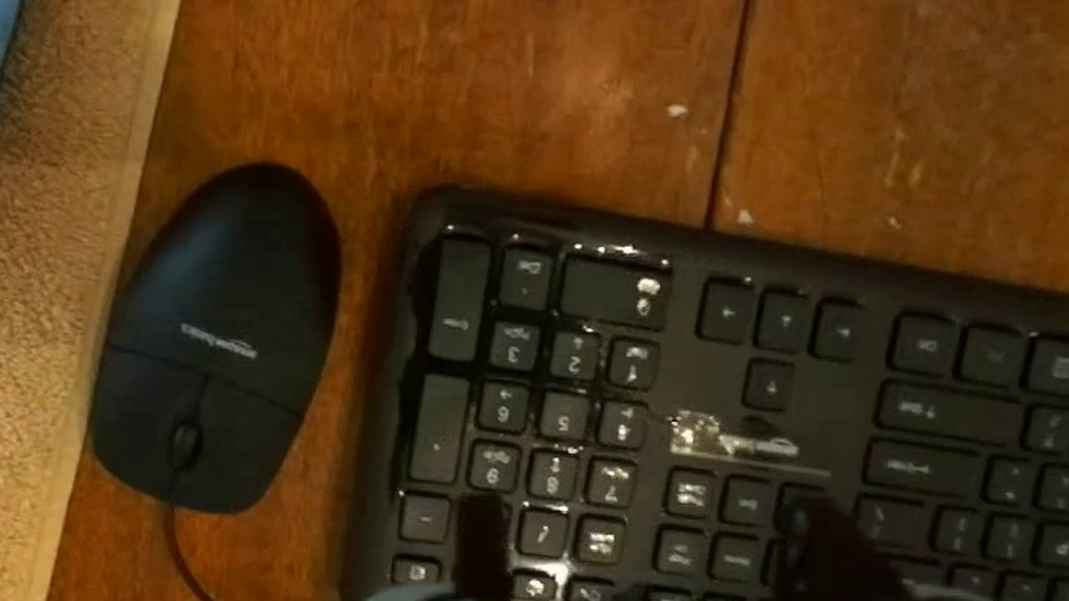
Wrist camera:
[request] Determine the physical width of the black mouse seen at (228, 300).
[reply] Probably around 6.1cm.
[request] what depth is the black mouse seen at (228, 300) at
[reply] 29.6cm.
